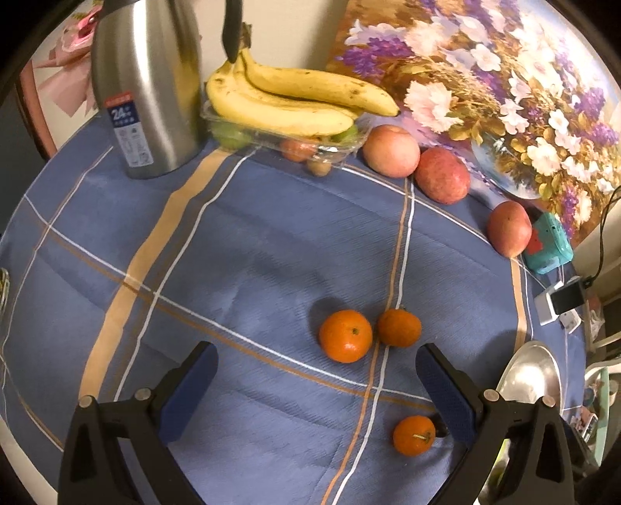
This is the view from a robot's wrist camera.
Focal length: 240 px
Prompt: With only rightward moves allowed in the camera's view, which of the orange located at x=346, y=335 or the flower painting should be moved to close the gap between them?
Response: the orange

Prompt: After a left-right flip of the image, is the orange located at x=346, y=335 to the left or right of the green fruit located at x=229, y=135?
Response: left

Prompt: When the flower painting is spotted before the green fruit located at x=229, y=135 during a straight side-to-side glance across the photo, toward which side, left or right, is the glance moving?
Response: left

